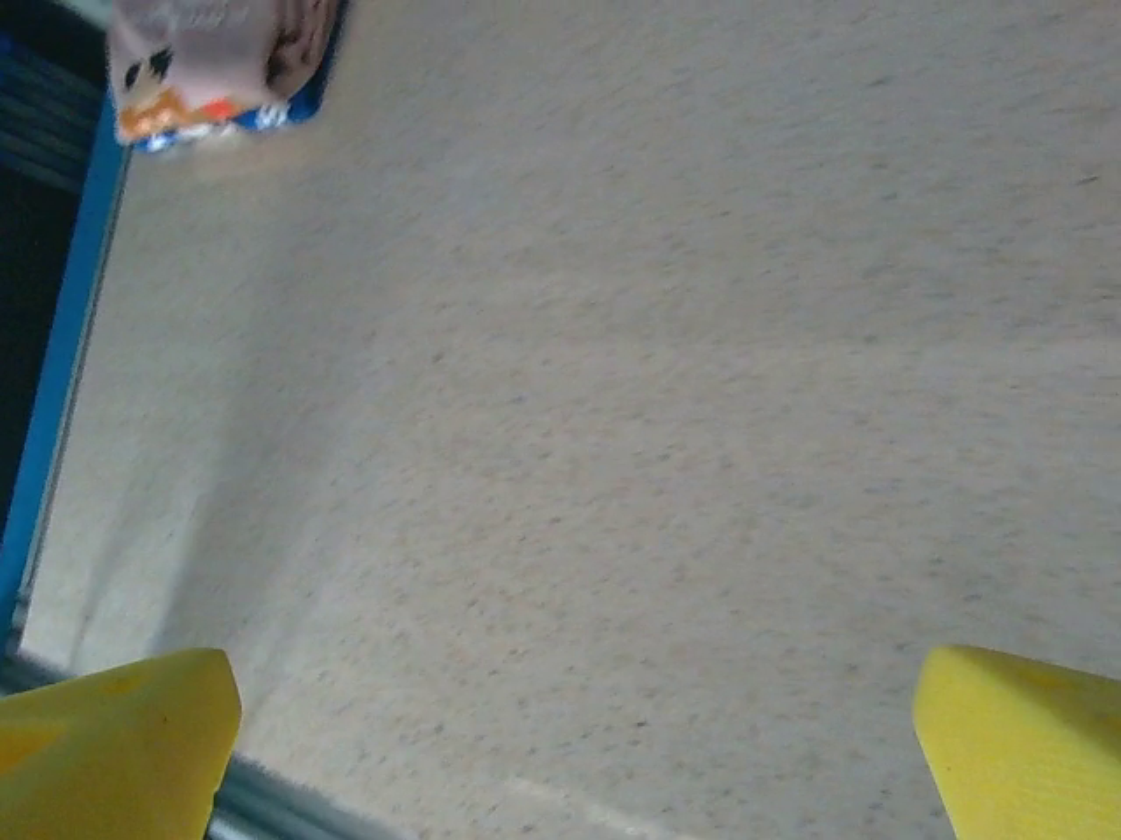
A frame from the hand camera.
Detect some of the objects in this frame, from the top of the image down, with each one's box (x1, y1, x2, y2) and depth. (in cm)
1. pink folded cloth: [109, 0, 336, 144], 54.4 cm
2. blue snack package: [131, 0, 349, 154], 54.2 cm

